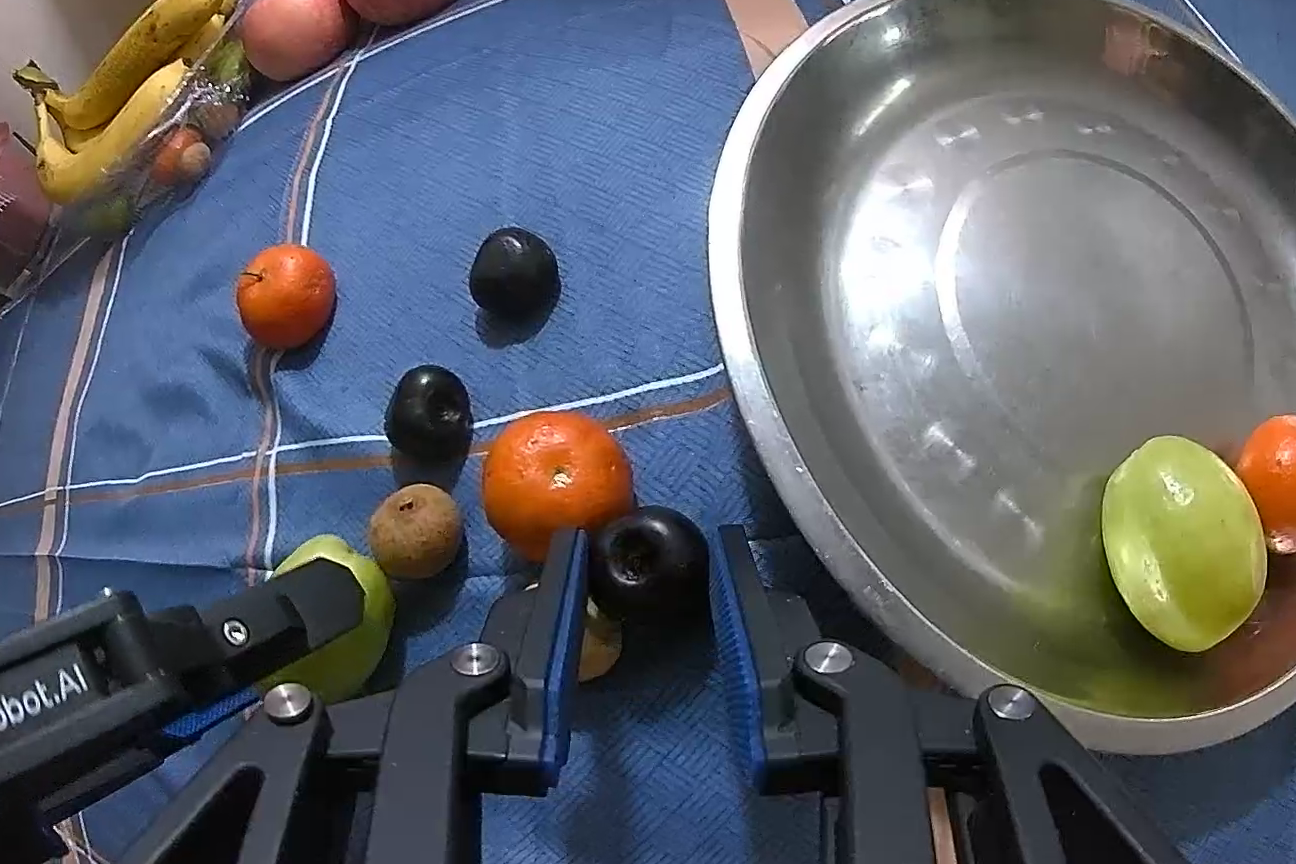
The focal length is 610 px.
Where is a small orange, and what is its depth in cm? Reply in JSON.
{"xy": [552, 468], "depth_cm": 13.7}
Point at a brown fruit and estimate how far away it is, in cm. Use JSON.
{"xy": [413, 531], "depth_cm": 14.8}
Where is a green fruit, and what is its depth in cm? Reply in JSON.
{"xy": [335, 671], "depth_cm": 13.2}
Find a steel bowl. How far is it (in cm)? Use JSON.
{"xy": [1019, 233], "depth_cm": 15.6}
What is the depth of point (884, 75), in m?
0.169
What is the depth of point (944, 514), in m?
0.134
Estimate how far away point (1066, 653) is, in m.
0.105
